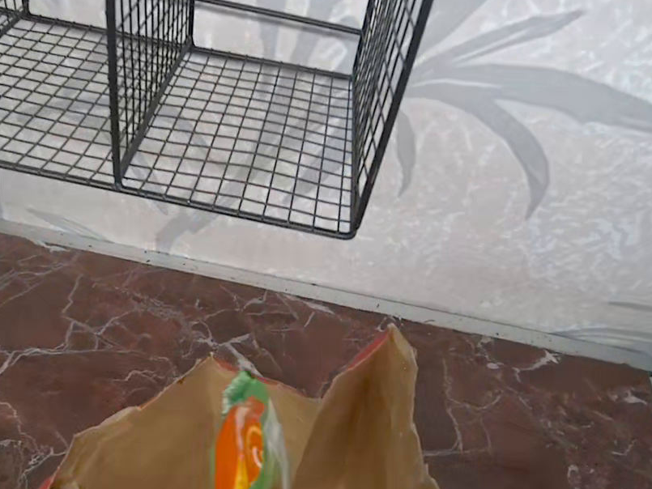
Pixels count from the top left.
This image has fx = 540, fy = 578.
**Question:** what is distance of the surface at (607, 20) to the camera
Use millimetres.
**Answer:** Somewhere near 442 millimetres.

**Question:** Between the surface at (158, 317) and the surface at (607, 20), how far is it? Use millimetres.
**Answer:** approx 454 millimetres

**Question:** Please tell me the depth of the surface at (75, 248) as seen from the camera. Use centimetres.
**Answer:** I'd say 58.7 centimetres.

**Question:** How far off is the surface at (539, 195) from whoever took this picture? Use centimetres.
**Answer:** Somewhere near 55.6 centimetres.

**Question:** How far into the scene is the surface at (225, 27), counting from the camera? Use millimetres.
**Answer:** Approximately 454 millimetres.

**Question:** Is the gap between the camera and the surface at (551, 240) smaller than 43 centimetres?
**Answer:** No.

